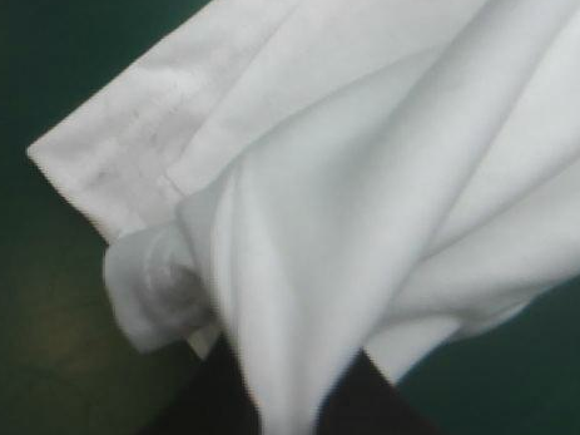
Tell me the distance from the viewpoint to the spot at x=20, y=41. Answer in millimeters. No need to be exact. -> 209
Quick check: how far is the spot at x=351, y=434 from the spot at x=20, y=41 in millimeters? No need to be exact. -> 187
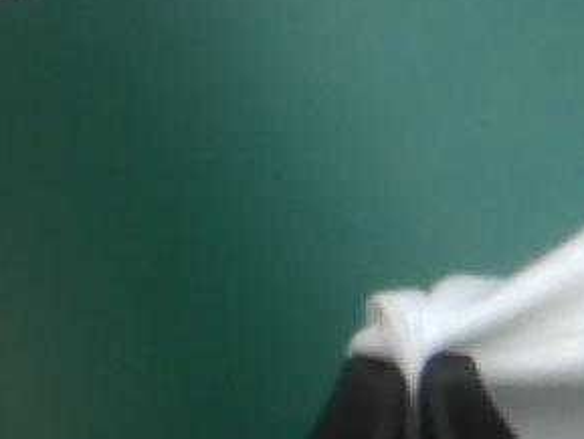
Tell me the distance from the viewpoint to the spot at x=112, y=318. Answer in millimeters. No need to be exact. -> 551
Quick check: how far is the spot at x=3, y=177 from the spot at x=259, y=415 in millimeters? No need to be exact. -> 221
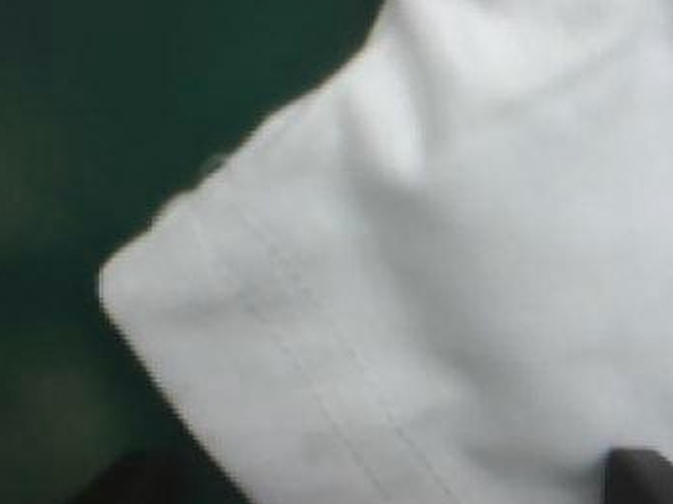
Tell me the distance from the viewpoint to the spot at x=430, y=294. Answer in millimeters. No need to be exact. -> 112
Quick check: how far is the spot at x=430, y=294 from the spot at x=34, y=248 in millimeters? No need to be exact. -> 47
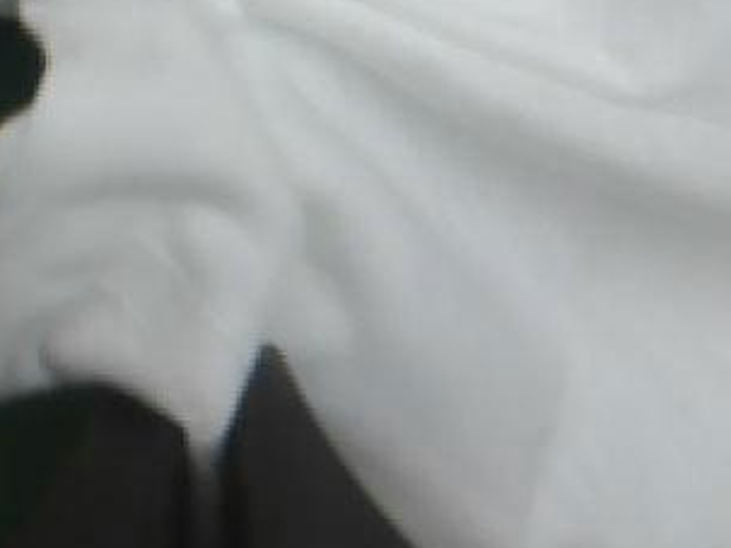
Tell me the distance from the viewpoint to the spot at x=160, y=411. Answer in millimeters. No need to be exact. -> 101
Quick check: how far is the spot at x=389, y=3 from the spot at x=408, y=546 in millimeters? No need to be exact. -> 72
